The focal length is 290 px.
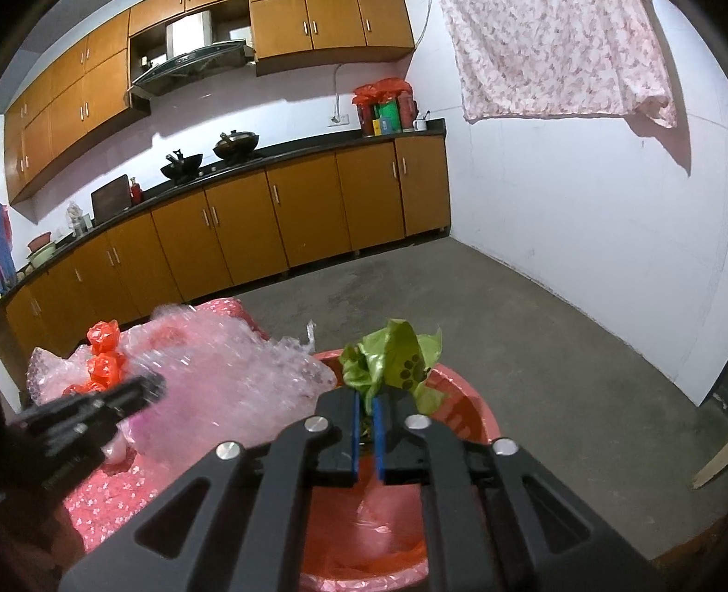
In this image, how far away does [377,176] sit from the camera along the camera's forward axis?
1617 mm

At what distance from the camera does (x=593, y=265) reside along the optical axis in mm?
890

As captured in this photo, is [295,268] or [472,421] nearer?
[472,421]

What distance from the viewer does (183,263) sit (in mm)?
1469

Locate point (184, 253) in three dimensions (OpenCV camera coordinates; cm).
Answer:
(-107.2, -25.8, 144.8)

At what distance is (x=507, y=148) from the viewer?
45.14 inches

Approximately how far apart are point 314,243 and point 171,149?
53.43 inches

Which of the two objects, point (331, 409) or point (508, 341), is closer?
point (331, 409)

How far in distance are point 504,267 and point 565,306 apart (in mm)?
462

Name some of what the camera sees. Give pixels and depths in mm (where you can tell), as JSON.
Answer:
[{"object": "basin", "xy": [466, 404], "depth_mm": 257}, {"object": "bubble wrap", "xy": [235, 381]}, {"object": "green bag", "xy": [392, 358], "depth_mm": 108}]

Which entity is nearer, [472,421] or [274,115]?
[472,421]

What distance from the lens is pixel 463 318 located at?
3.775 ft

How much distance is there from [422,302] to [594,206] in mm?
894

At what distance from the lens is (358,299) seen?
1415 millimetres

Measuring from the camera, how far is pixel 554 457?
54.3cm

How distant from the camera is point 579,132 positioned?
2.366 feet

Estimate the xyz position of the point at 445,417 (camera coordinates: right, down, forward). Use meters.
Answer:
(0.091, 0.135, 0.288)

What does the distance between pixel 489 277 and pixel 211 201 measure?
1588 millimetres
